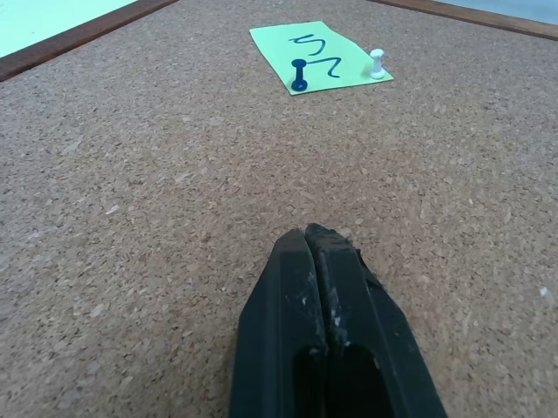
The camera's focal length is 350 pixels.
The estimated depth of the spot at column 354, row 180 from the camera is 126 mm.
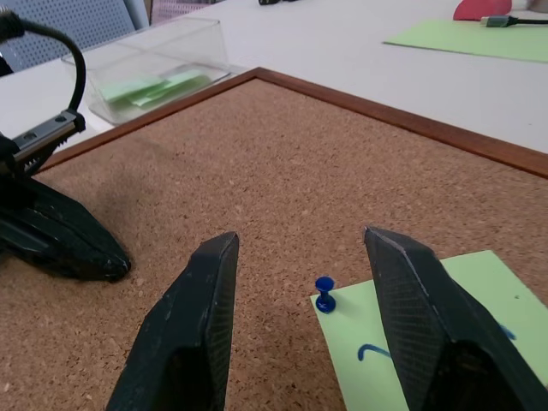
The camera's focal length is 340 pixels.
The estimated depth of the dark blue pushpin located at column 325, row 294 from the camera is 123 mm.
